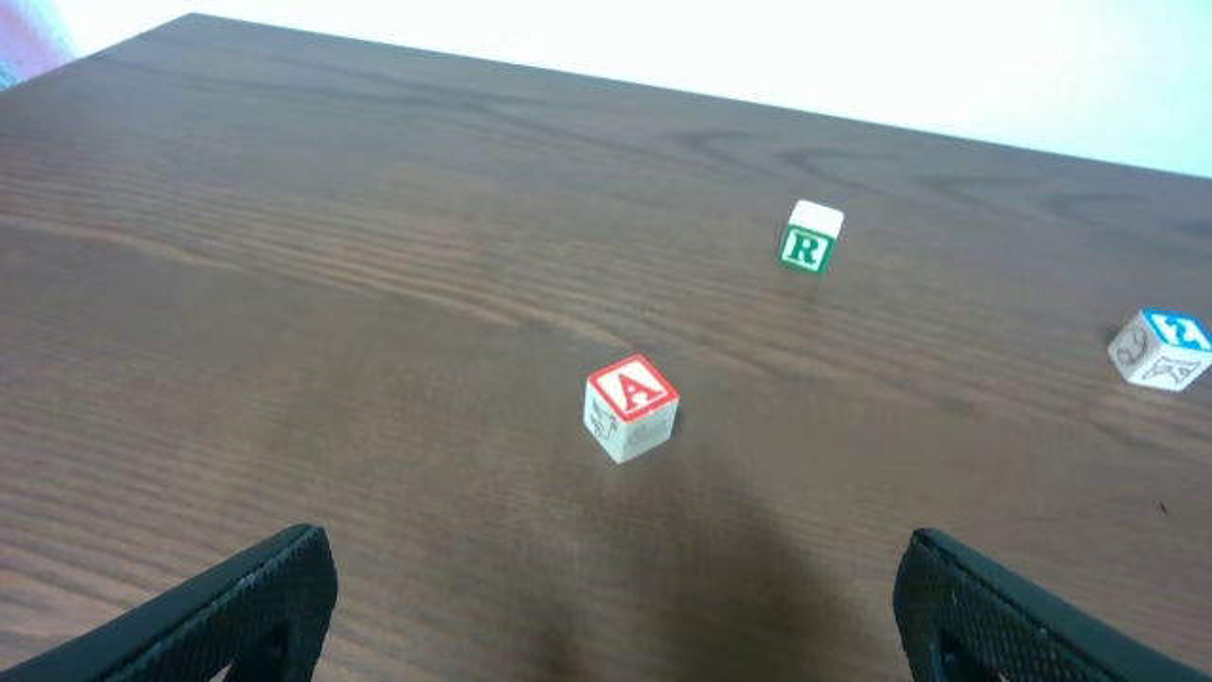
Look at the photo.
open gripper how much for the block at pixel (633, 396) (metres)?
~0.041m.
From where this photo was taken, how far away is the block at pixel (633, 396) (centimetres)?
~26.2cm.
